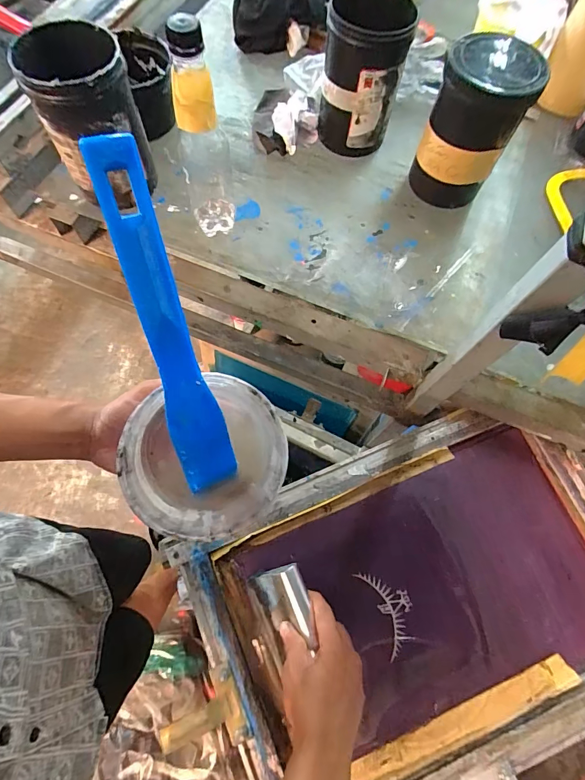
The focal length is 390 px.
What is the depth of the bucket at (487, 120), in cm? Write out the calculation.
Edges: (518, 38), (416, 196)
Actual span ≈ 24.1 cm
Apparent span = √((518 − 416)² + (196 − 38)²) = 188 px
Depth = focal length × actual span ÷ apparent span = 390 × 24.1 ÷ 188 = 50.0 cm
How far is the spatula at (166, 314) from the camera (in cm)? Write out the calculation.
Edges: (103, 134), (215, 486)
Actual span ≈ 27.5 cm
Apparent span = √((215 − 103)² + (486 − 134)²) = 369 px
Depth = focal length × actual span ÷ apparent span = 390 × 27.5 ÷ 369 = 29.1 cm
